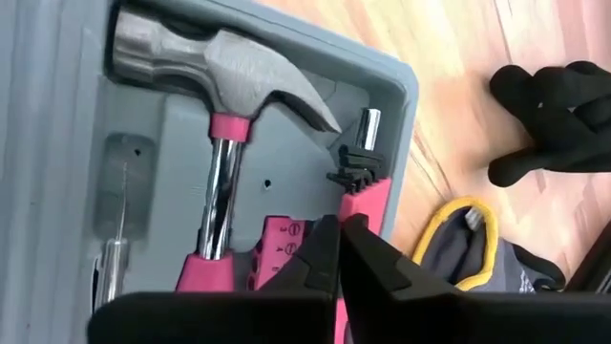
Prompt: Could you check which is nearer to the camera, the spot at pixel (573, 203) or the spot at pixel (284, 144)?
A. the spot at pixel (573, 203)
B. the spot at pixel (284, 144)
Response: B. the spot at pixel (284, 144)

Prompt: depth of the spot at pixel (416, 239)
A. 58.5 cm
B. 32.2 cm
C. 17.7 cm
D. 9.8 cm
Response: C. 17.7 cm

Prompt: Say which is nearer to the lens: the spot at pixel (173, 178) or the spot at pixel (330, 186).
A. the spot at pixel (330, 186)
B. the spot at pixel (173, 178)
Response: B. the spot at pixel (173, 178)

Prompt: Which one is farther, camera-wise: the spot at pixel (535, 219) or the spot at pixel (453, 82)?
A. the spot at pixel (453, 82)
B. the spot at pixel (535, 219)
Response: B. the spot at pixel (535, 219)

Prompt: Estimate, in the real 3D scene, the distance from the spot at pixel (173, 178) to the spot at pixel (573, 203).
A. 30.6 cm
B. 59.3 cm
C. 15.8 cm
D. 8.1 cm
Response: A. 30.6 cm

